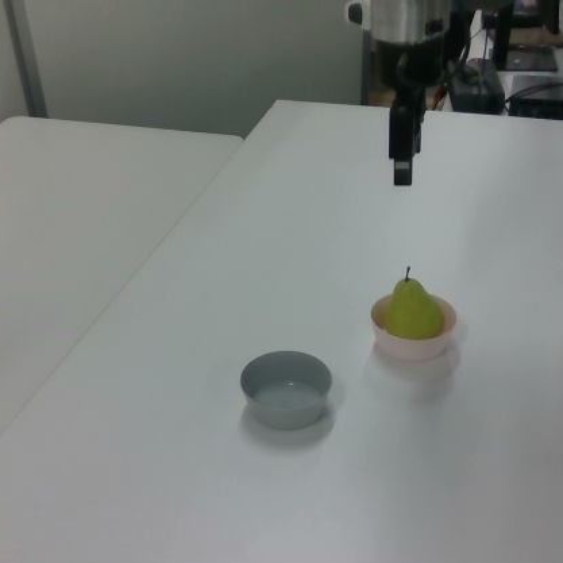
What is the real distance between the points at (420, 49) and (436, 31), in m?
0.025
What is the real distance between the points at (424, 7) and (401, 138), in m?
0.140
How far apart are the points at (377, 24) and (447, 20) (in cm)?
7.6
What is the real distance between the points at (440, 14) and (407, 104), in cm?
10.2
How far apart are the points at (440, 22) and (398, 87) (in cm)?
8.1
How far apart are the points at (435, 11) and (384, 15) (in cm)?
5.4
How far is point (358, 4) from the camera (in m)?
0.949
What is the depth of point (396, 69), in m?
0.930
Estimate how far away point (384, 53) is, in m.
0.932
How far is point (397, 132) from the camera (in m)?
0.937
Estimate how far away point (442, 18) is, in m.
0.896
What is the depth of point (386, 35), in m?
0.909
